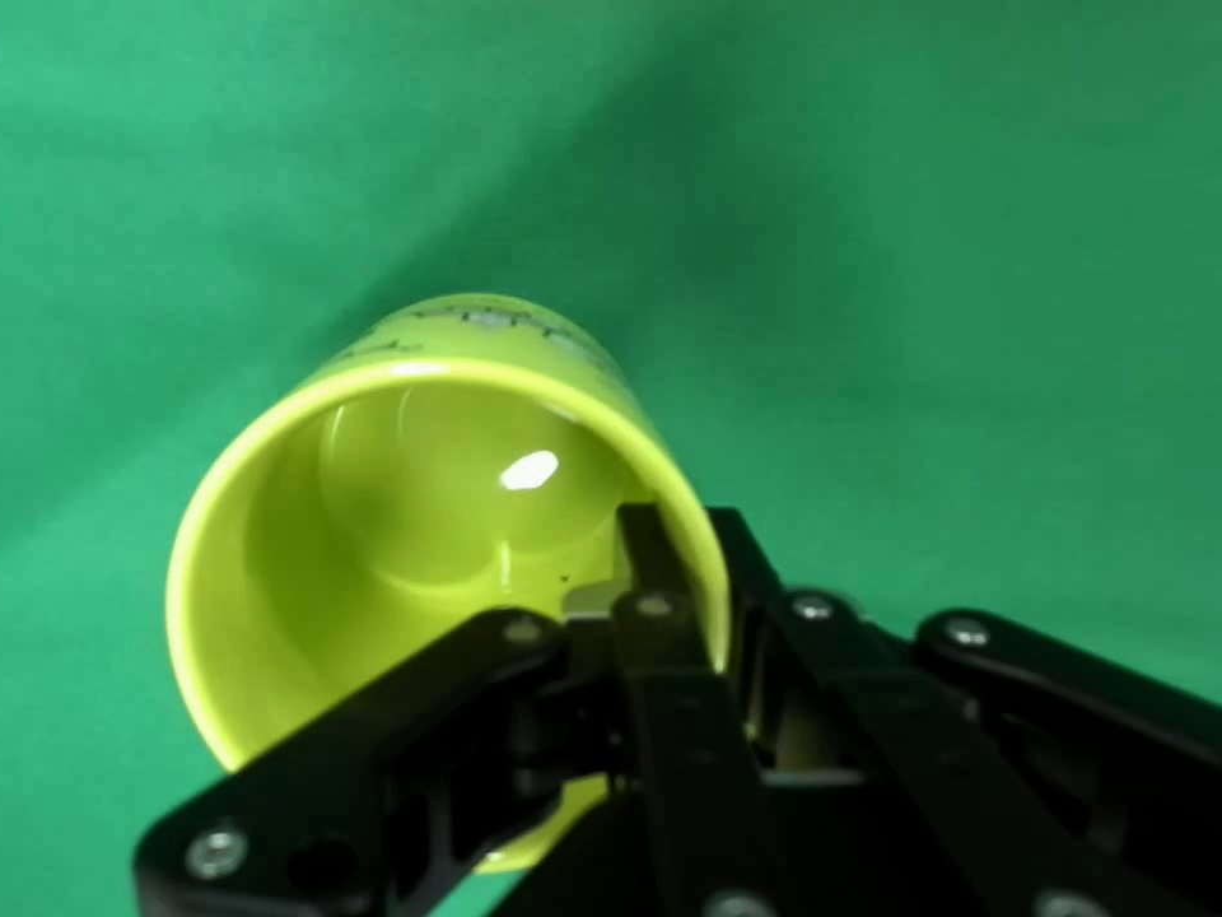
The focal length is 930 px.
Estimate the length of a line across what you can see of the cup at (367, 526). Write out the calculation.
Physical span: about 7.8 cm
Opposite edges: (169, 569), (672, 460)
Span in the image = sqrt((672 - 169)^2 + (569 - 460)^2) = 515 px
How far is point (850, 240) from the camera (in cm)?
22.5
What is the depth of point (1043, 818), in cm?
8.0
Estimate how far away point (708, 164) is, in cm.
22.1
